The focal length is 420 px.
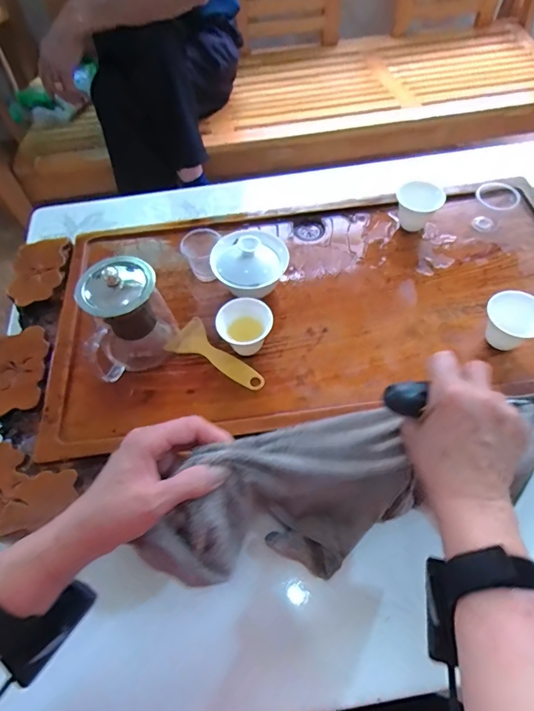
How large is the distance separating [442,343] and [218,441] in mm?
285

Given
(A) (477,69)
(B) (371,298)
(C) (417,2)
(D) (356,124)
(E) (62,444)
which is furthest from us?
(C) (417,2)

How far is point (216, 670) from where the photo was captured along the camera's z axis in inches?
14.87

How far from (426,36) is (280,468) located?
1.619m

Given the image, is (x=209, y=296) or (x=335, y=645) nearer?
(x=335, y=645)

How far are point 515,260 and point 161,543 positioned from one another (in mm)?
522

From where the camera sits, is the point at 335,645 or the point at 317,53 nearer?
the point at 335,645

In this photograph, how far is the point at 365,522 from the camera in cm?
38.6

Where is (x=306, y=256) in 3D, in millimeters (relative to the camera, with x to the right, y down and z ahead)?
(50, -127, 543)

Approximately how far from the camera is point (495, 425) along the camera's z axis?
0.318 m

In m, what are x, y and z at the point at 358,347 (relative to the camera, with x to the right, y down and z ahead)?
(0.105, -0.010, 0.480)

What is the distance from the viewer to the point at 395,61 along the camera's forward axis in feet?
4.263

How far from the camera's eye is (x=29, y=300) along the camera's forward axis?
0.511m

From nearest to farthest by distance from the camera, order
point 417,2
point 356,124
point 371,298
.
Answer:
point 371,298 → point 356,124 → point 417,2

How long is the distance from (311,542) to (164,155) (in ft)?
2.772

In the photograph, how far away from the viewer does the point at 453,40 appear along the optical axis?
137.3 centimetres

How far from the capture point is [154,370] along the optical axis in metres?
0.469

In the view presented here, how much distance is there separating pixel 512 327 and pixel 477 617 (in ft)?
0.933

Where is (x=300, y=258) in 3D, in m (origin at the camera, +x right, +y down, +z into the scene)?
(0.043, -0.124, 0.539)

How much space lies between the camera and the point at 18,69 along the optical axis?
1251 millimetres

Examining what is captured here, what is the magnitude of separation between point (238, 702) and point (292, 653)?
5.9 centimetres

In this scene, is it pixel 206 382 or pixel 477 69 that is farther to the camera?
pixel 477 69

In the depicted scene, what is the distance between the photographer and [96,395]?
17.90 inches
